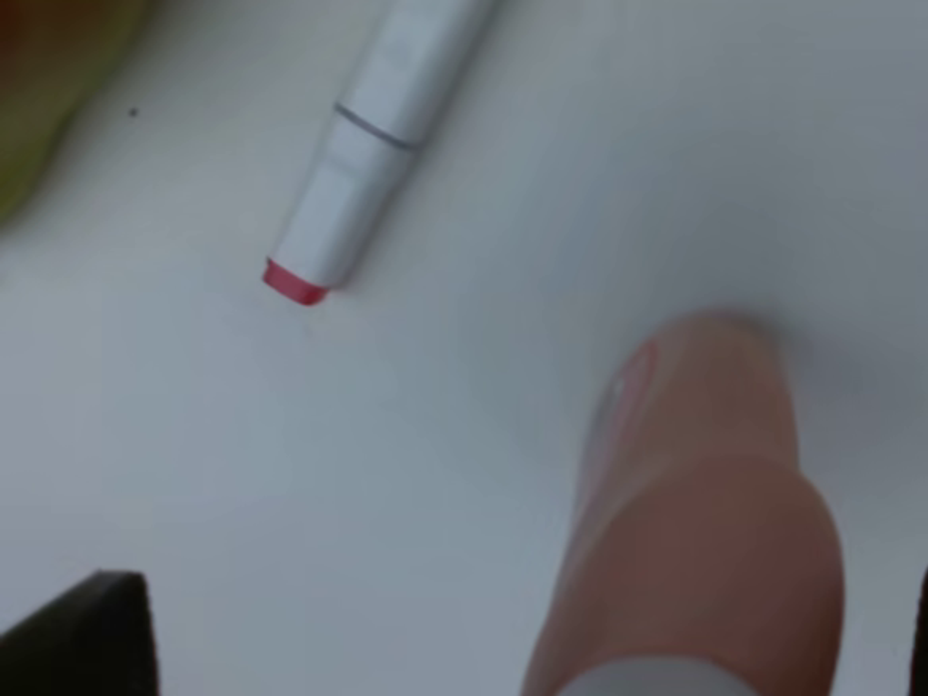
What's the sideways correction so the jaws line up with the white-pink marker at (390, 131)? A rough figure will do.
2 cm left
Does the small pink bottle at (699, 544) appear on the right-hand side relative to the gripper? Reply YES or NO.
YES
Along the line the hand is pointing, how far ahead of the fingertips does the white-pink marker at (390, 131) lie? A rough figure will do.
8 cm
